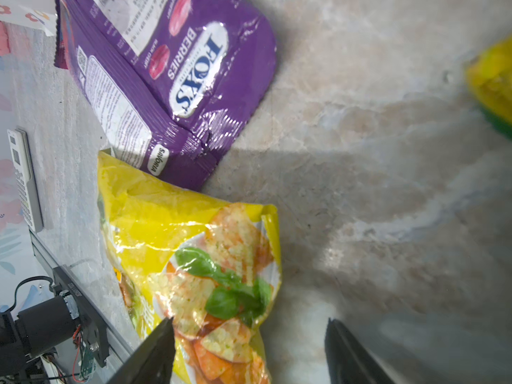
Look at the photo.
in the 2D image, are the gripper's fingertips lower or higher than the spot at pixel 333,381 higher
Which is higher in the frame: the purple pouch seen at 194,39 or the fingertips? the purple pouch seen at 194,39
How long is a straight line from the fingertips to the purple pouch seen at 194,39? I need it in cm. 12.3
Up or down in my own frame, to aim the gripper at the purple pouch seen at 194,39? up
